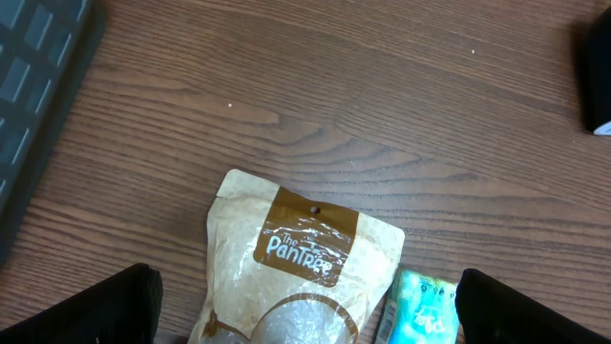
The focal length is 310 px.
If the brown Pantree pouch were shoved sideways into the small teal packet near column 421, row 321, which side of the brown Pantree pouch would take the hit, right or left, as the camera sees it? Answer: right
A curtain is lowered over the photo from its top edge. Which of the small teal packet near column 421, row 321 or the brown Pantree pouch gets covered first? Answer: the brown Pantree pouch
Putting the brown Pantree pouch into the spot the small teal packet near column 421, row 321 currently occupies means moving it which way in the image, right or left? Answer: right
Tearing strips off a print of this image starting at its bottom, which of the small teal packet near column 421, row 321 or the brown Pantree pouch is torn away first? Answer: the small teal packet
